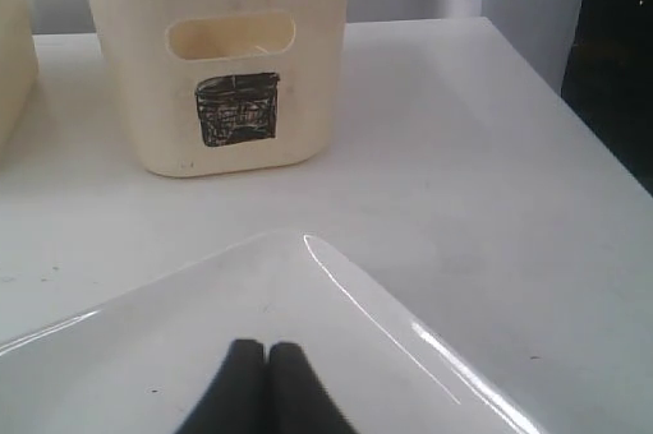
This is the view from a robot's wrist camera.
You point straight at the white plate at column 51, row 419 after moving 102 millimetres left and 128 millimetres down.
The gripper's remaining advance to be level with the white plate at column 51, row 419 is 155 millimetres.
